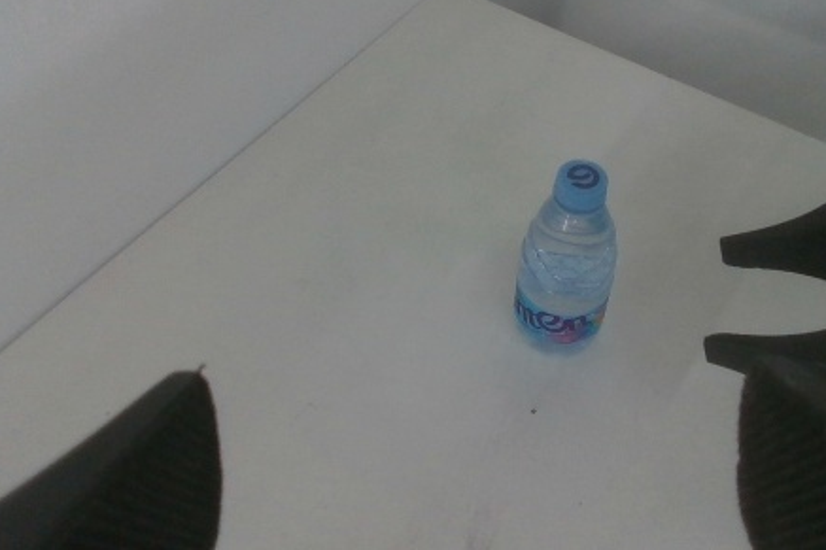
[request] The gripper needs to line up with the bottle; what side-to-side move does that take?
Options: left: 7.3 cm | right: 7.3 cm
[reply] right: 7.3 cm
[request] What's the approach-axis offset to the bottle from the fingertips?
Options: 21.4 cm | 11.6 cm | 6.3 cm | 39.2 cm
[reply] 39.2 cm
